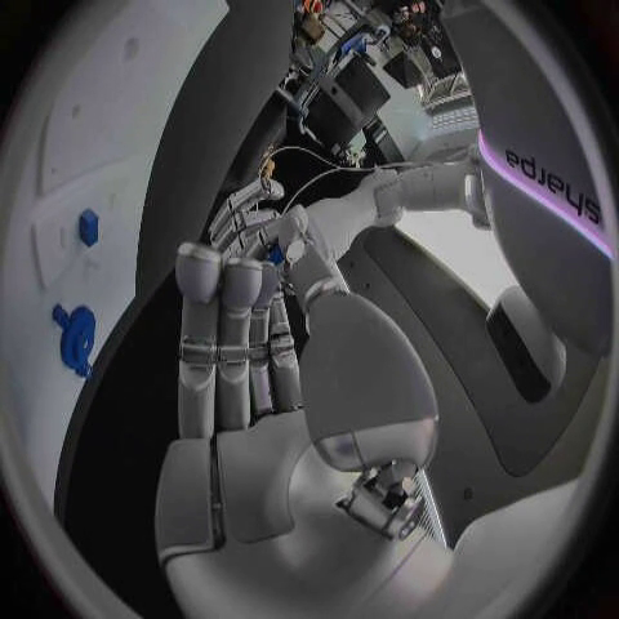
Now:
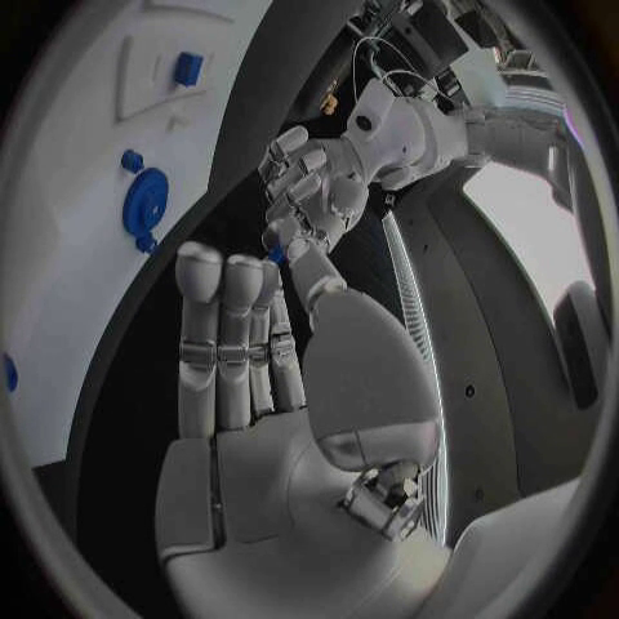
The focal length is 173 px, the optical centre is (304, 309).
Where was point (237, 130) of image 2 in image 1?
[158, 233]
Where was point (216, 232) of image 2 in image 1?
[157, 314]
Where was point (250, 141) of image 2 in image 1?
[176, 234]
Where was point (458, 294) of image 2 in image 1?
[403, 321]
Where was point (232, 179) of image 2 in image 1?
[162, 273]
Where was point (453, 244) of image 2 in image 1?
[392, 276]
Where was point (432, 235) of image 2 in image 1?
[372, 272]
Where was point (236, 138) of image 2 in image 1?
[158, 240]
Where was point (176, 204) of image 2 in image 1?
[104, 325]
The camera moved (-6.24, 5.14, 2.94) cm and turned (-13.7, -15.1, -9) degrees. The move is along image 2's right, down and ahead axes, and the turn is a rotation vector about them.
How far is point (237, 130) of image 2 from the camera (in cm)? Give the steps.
In image 1: (158, 233)
Lens distortion: too large to triangulate
Estimated depth: about 24.8 cm
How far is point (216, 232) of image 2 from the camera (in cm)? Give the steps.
In image 1: (157, 314)
Lens distortion: too large to triangulate
Estimated depth: about 75.9 cm
